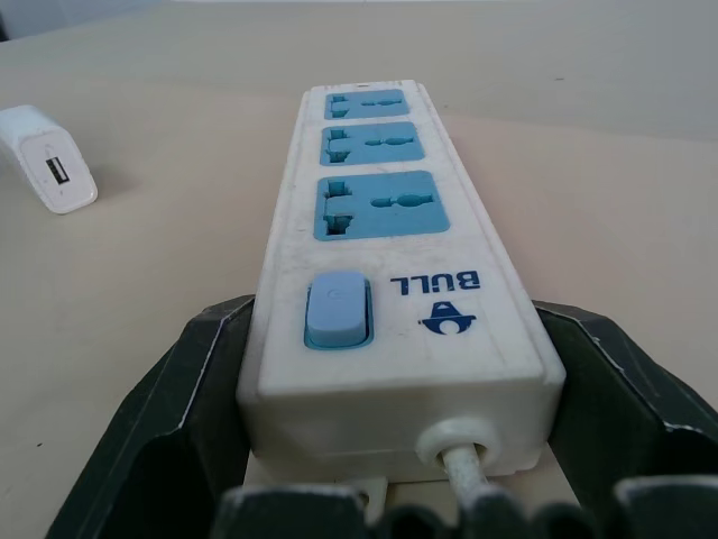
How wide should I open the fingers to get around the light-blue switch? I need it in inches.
The light-blue switch: about 0.4 in.
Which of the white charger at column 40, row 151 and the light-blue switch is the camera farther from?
The white charger, by depth.
